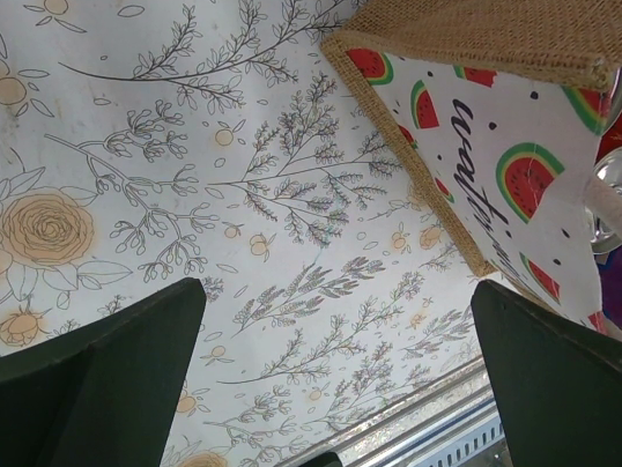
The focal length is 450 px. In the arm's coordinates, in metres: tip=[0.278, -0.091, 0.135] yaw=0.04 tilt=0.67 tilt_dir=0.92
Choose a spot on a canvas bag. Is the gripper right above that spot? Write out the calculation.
Canvas bag: pixel (541, 15)
Where the gripper would land: (239, 190)
Error right in the picture ≈ 0.089 m
Error up in the picture ≈ 0.085 m
Picture right, in the arm's axes = (cos(yaw), sin(yaw)) = (cos(0.04), sin(0.04)) = (0.999, 0.040)
Picture up, in the arm's axes = (-sin(yaw), cos(yaw)) = (-0.040, 0.999)
Move = error right × picture right + error up × picture up = 0.089 × (0.999, 0.040) + 0.085 × (-0.040, 0.999) = (0.086, 0.088) m
Goal = tip + move = (0.278, -0.091) + (0.086, 0.088) = (0.364, -0.003) m
Distance to move = √(0.086² + 0.088²) = 0.123 m
Lined up (within 0.02 m)? 0.123 ≥ 0.02, so no
